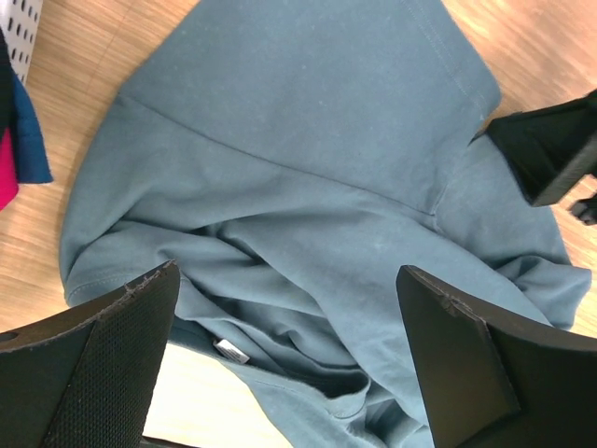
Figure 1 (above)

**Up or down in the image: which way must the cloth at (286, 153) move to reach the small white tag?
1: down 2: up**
1

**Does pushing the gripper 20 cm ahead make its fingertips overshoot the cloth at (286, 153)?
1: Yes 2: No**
1

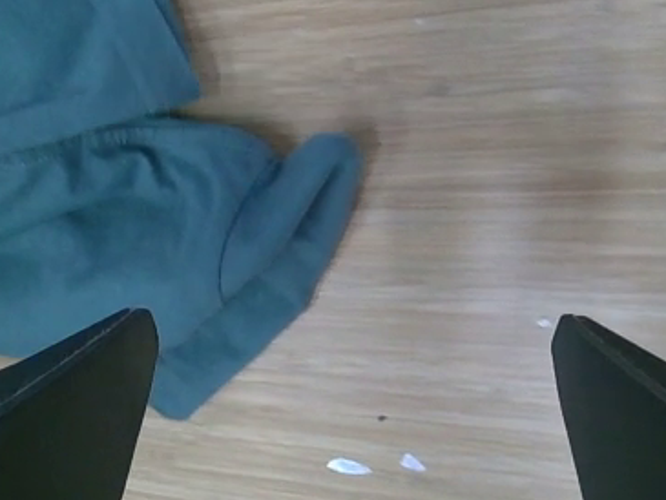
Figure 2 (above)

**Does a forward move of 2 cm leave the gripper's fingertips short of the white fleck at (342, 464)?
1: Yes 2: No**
1

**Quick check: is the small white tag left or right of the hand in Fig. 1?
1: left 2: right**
1

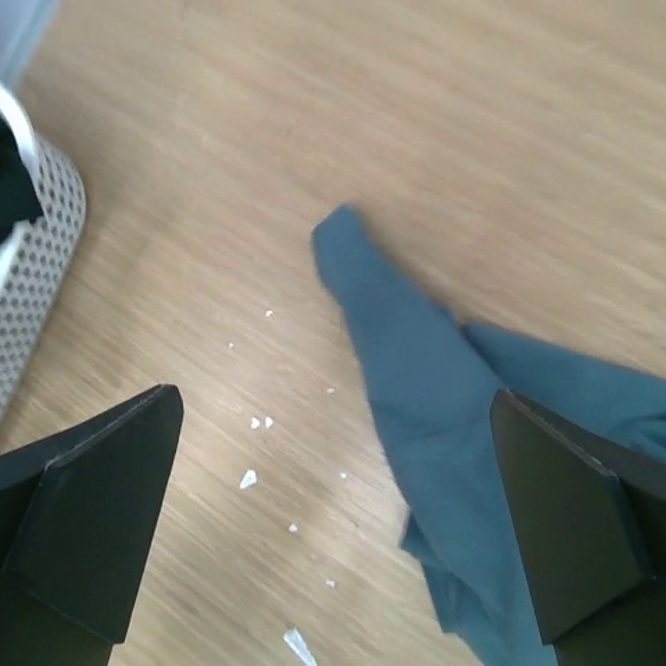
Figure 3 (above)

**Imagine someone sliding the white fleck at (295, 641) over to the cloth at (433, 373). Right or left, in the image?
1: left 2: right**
2

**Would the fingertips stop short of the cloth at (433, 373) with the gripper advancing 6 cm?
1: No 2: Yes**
2

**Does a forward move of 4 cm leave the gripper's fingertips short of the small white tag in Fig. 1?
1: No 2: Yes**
1

